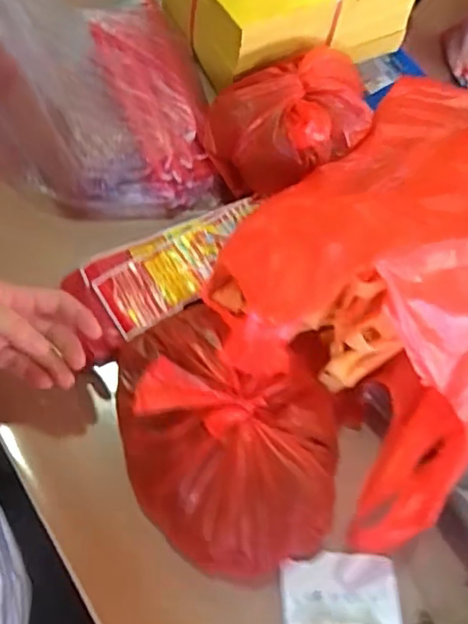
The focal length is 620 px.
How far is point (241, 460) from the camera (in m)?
0.447
